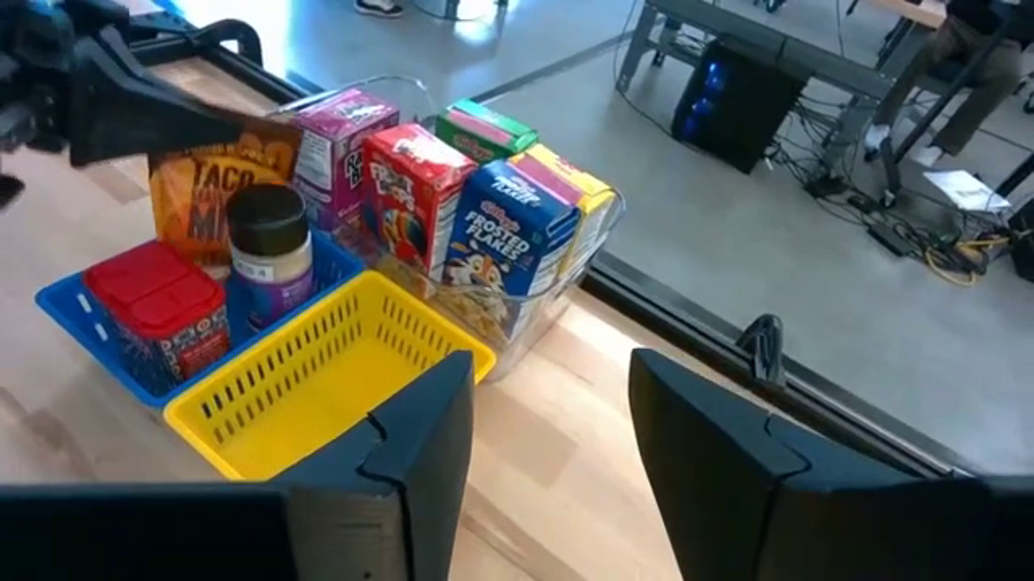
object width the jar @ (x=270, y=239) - 0.045 metres.
